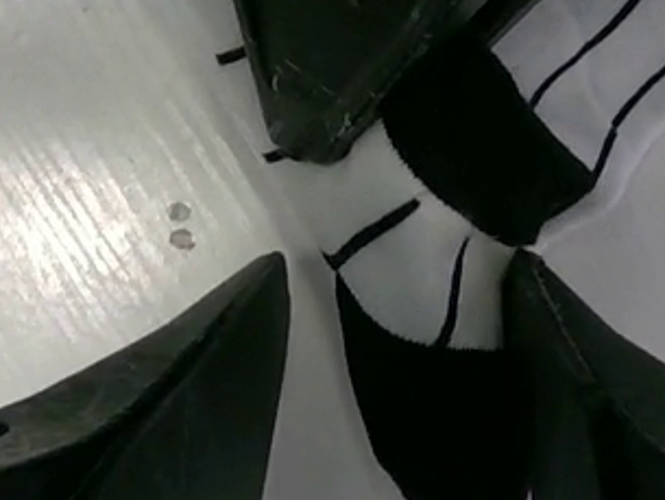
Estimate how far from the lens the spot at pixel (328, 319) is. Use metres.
Looks like 0.168 metres.

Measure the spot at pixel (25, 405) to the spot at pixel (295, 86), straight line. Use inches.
The distance is about 2.2 inches.

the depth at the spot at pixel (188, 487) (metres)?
Roughly 0.095 metres from the viewpoint.

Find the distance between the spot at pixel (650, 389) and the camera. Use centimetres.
Around 8.6 centimetres.

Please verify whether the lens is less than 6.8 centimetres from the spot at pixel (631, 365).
nope

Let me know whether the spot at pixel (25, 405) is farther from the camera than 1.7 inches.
yep

